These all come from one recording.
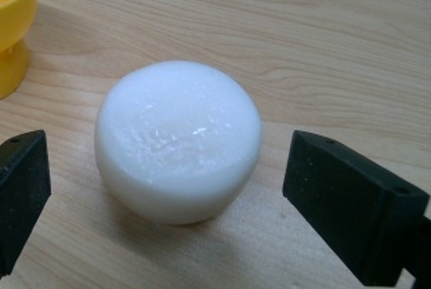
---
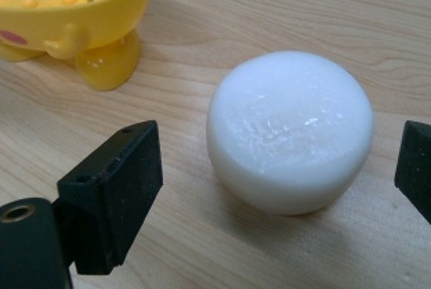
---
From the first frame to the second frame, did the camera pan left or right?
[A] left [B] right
A
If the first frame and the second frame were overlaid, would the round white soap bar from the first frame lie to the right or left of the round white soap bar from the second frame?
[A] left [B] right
A
